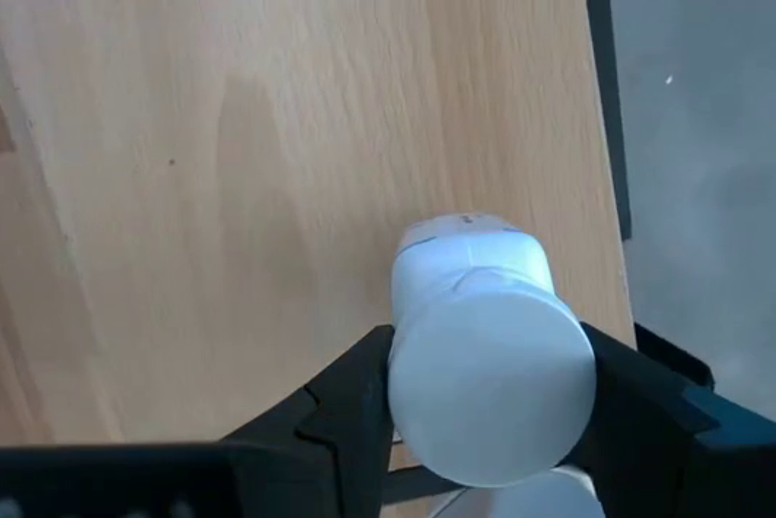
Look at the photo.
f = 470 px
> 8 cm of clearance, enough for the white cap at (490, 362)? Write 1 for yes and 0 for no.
1
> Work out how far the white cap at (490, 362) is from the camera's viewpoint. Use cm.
8.3 cm
